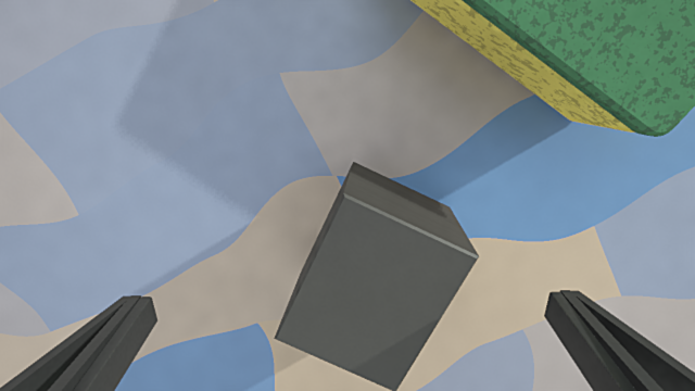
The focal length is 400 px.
Input: whats closer to the camera the block at (377, 278) or point (249, 213)
Output: block at (377, 278)
Input: whats closer to the camera point (274, 357) or point (327, 40)
Output: point (327, 40)
Input: Distance of point (339, 92) from the lens, in cm? Digits only.
Output: 11.6
Input: What depth does the camera see point (32, 214) at, in cm? Digits only.
Output: 13.3
Input: i need the depth for point (191, 231)
Give it in cm. Digits only.
Output: 13.1
Input: How far is point (444, 316) from where the picture was taken, in cm? Digits only.
Output: 13.2
